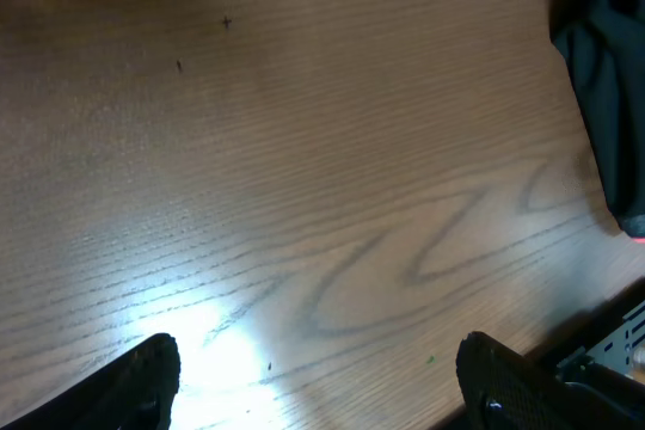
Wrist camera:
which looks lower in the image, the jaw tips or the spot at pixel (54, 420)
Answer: In the image, the spot at pixel (54, 420) appears lower than the jaw tips.
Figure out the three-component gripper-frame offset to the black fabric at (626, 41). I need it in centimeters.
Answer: 27.5 cm right, 6.1 cm up and 31.0 cm forward from the fingertips.
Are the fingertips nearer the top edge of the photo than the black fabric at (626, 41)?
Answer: No.
